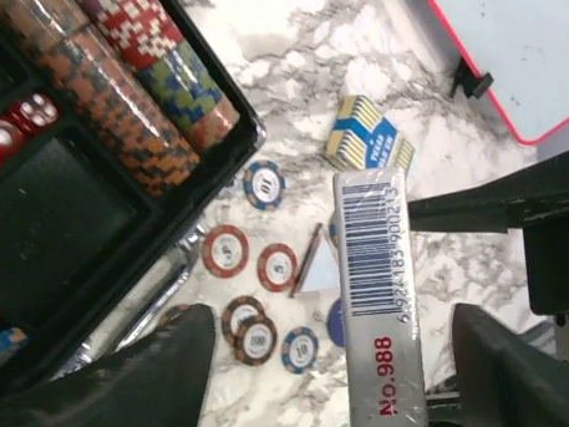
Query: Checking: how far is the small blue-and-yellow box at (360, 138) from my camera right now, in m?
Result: 0.483
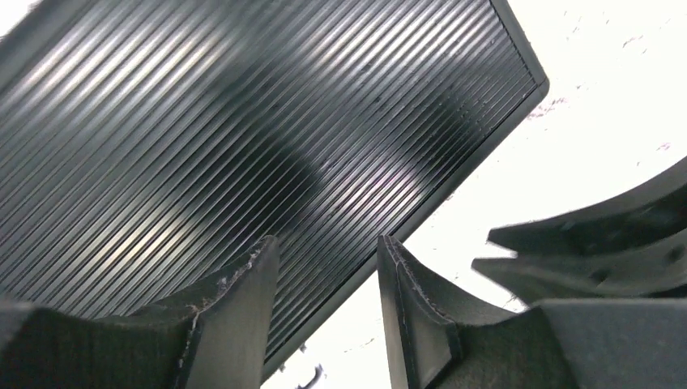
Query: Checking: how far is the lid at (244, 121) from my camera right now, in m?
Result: 0.172
